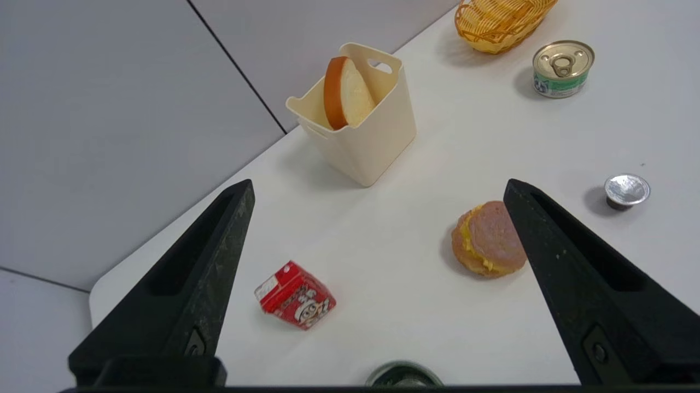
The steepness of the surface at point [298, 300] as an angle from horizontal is 87 deg.
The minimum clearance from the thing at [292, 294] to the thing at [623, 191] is 29.5 cm.
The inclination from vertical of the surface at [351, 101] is 14 deg.
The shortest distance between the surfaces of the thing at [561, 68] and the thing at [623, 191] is 13.2 cm.
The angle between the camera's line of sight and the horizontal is 54 deg.
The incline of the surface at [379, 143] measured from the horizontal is 87 deg.
